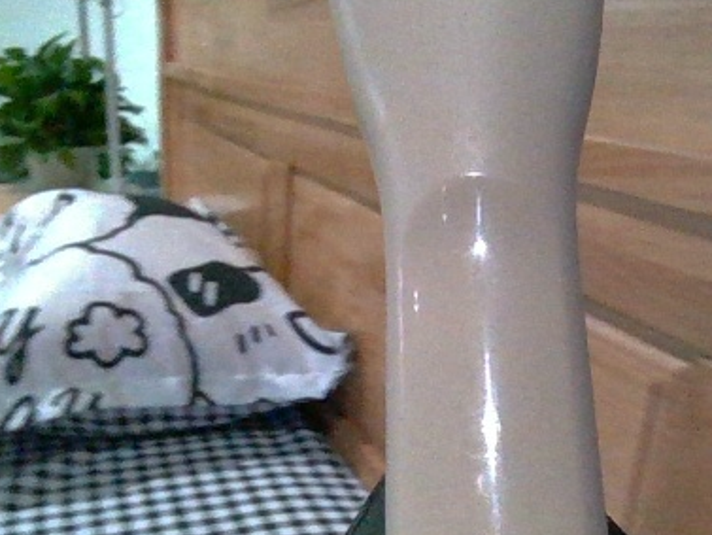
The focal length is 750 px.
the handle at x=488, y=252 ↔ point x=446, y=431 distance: 0.022 m.
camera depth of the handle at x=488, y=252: 0.086 m.
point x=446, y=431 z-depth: 0.076 m.
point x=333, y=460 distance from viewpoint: 0.742 m.
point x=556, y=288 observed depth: 0.085 m.
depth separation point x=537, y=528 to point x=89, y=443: 0.675 m.
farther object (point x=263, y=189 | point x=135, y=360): Point x=263, y=189.
